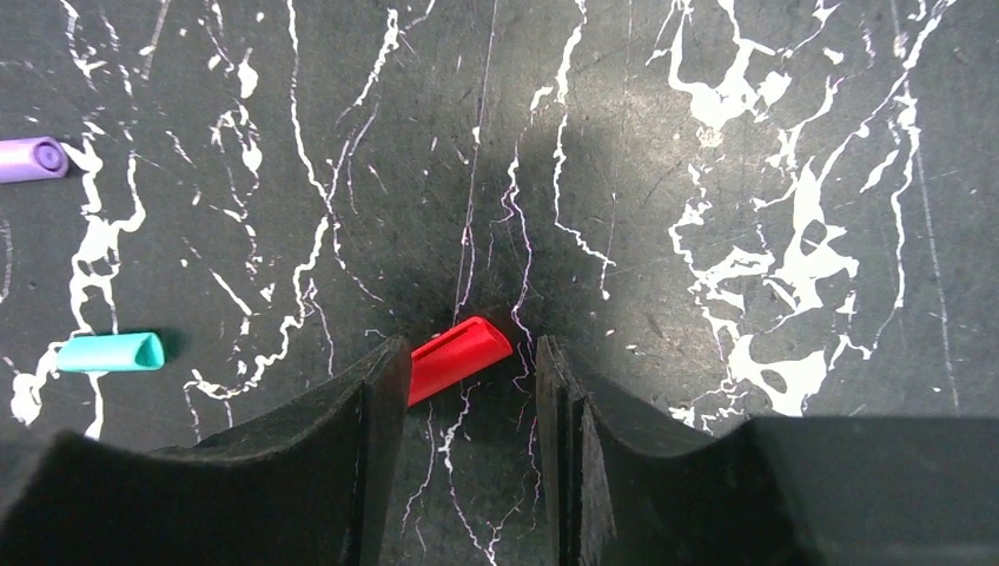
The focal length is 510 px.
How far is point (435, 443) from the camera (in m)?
0.168
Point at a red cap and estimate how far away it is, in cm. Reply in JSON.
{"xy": [454, 356], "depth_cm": 15.1}
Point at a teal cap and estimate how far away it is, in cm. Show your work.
Position in the image: (111, 351)
Endpoints: (57, 356), (164, 350)
Span in the image = √((164 - 57)² + (356 - 350)²) = 107 px
Physical span ≈ 3.4 cm
Distance = focal length · physical span / span in the image = 510 · 3.4 / 107 = 16.2 cm
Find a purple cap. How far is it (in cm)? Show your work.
Position in the image: (28, 158)
Endpoints: (31, 138), (35, 180)
Span in the image = √((35 - 31)² + (180 - 138)²) = 42 px
Physical span ≈ 1.3 cm
Distance = focal length · physical span / span in the image = 510 · 1.3 / 42 = 15.8 cm
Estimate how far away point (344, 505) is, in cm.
8.7
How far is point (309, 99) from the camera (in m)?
0.146
